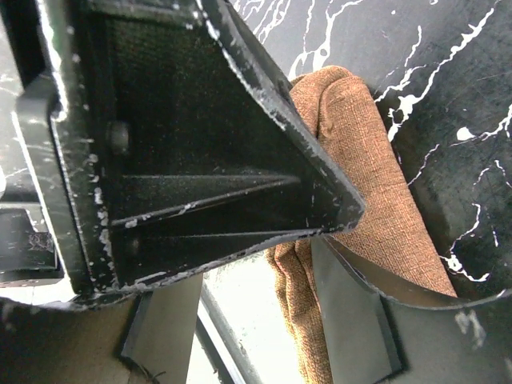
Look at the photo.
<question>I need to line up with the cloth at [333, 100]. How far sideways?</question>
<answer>0.038 m to the right or so.</answer>
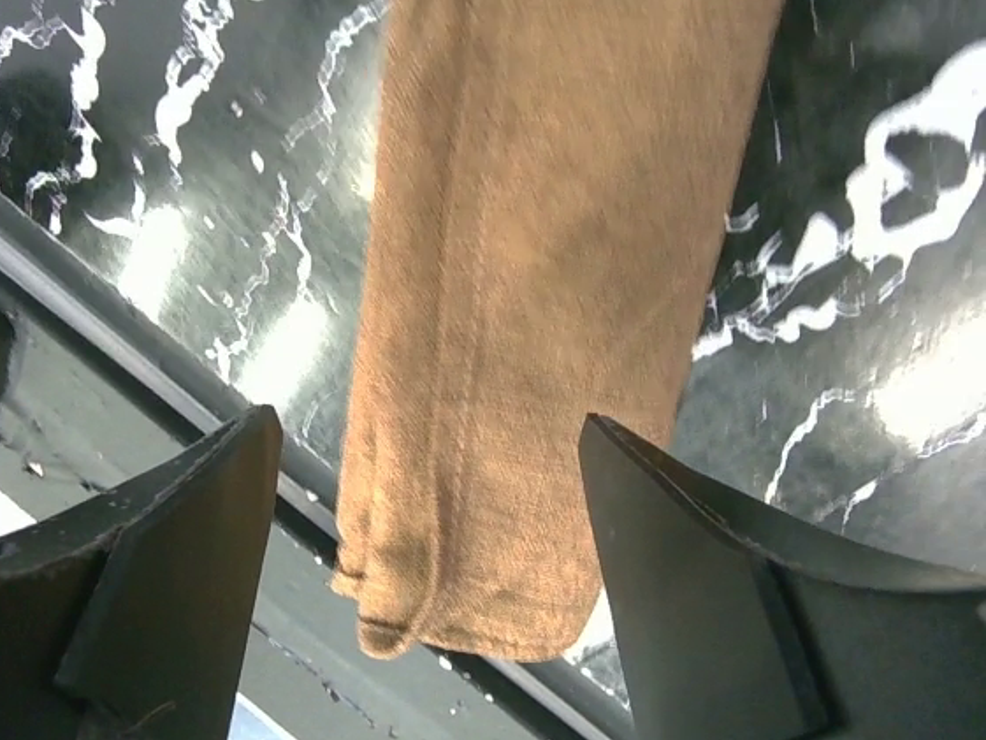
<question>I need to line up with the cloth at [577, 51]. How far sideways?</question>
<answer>0.030 m to the right or so.</answer>
